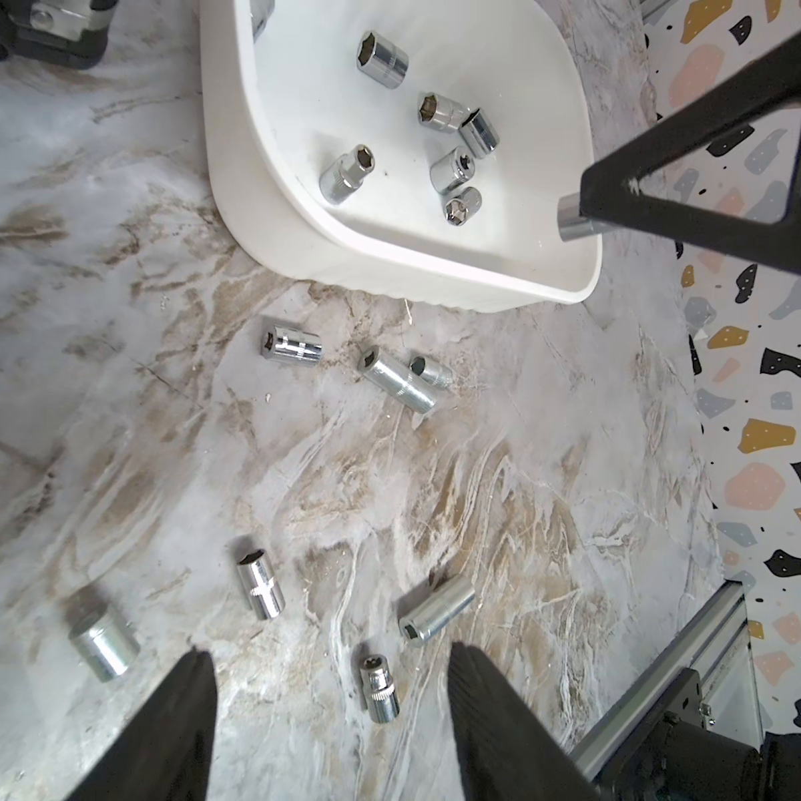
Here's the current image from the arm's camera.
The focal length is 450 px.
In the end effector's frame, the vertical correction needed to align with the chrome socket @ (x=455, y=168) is 90 mm up.
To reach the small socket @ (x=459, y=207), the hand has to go right.
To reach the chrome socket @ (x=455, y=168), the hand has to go right.
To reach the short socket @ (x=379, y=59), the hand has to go right.
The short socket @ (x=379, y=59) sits 250 mm from the camera.
